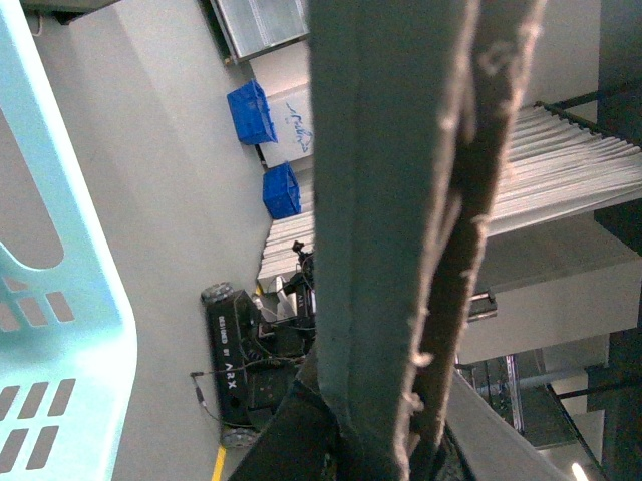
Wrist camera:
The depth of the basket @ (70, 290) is 0.239 m.
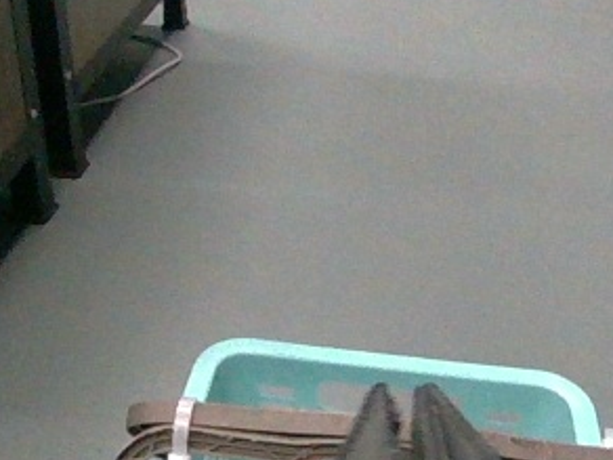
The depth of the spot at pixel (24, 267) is 1.030 m.
